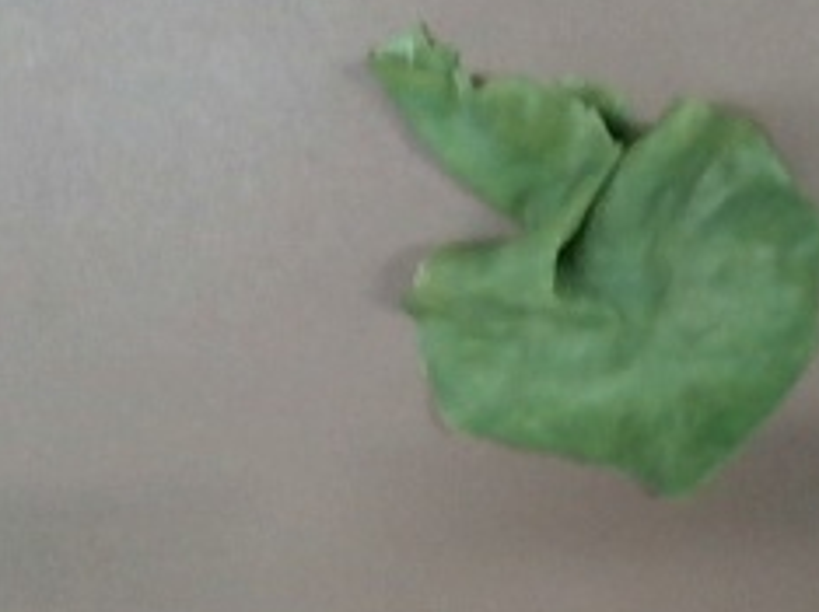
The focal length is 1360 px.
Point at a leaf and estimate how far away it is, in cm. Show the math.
Pixel: (617, 288)
Edges: (527, 449), (618, 108)
Size in pixels = √((618 − 527)² + (449 − 108)²) = 353 px
Real size ≈ 9.2 cm
Depth = focal length × real size / size in pixels = 1360 × 9.2 / 353 = 35.4 cm
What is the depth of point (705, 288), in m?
0.35
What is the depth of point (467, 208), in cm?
34.9
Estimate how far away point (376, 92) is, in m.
0.34
